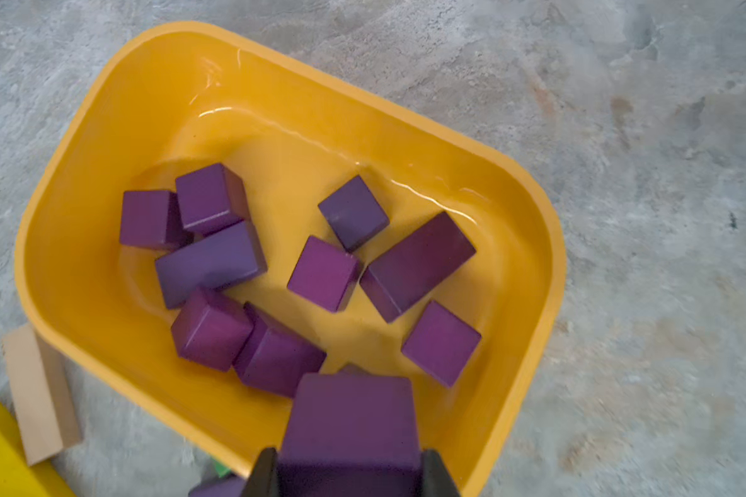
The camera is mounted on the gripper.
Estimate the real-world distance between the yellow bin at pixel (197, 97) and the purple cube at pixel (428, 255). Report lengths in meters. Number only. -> 0.16
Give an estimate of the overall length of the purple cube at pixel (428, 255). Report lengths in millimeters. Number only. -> 56
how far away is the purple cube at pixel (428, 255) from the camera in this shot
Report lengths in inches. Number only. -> 8
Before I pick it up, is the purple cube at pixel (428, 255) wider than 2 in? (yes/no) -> No.
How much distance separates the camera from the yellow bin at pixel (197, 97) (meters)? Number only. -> 0.25
